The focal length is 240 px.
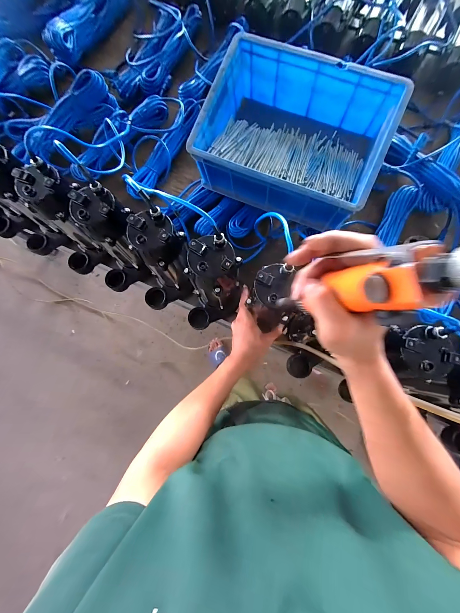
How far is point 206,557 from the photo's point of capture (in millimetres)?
208

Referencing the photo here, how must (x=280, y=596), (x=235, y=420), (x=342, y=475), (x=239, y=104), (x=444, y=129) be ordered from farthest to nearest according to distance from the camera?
(x=444, y=129), (x=239, y=104), (x=235, y=420), (x=342, y=475), (x=280, y=596)

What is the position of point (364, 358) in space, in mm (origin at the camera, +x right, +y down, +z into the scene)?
(126, 49, 223)

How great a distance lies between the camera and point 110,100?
0.74m

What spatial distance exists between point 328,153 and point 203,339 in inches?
44.44

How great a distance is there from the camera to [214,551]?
21.3 cm

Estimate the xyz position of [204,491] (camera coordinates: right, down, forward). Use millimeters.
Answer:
(-30, 217, 277)

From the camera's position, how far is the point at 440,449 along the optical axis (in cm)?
25.8

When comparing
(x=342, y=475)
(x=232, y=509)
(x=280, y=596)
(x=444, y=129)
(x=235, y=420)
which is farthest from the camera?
(x=444, y=129)

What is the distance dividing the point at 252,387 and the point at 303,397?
2.876ft

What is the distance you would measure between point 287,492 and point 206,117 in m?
0.71

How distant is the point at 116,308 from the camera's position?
1.45m

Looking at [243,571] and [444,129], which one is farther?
[444,129]

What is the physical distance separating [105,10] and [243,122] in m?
0.77

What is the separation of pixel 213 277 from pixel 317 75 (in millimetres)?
549

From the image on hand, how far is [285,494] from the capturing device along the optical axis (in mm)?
271

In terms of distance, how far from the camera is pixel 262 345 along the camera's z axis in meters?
0.50

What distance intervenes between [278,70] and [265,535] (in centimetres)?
86.6

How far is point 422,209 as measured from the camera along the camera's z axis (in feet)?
2.22

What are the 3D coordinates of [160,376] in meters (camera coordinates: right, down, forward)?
(-0.442, 0.443, 1.493)

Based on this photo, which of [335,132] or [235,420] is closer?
[235,420]

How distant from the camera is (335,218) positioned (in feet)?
1.81
